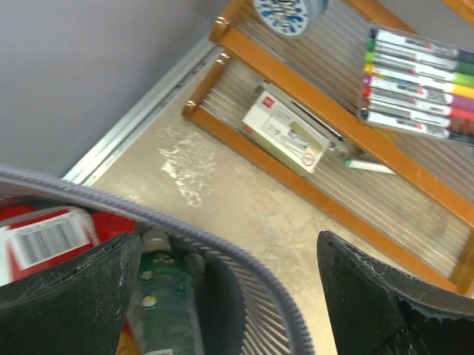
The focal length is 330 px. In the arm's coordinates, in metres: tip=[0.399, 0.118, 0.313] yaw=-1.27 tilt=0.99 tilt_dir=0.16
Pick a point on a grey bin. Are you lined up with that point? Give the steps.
Grey bin: at (254, 328)
Where the gripper would land if lowered straight down: (226, 237)
Gap right in the picture: about 0.031 m
Gap up in the picture: about -0.061 m
Picture right, in the arm's axes = (cos(yaw), sin(yaw)) = (cos(-1.27), sin(-1.27)) = (0.296, -0.955)
Picture up, in the arm's axes = (-sin(yaw), cos(yaw)) = (0.955, 0.296)
Move = gap right * picture right + gap up * picture up = 0.031 * (0.296, -0.955) + (-0.061) * (0.955, 0.296) = (-0.049, -0.048) m
Goal = tip + move = (0.399, 0.118) + (-0.049, -0.048) = (0.350, 0.070) m
Length of the move = sqrt((-0.049)^2 + (-0.048)^2) = 0.069 m
Lined up (within 0.02 m)? 0.069 >= 0.02, so no
